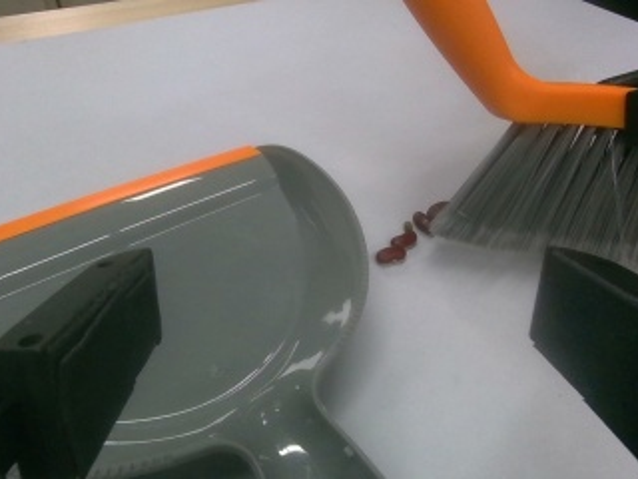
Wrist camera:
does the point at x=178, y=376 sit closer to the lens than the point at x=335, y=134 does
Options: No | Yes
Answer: Yes
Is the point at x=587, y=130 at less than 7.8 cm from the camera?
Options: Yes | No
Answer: No
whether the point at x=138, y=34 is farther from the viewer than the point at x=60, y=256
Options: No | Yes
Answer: Yes
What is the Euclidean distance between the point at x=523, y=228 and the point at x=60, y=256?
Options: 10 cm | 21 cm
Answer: 21 cm
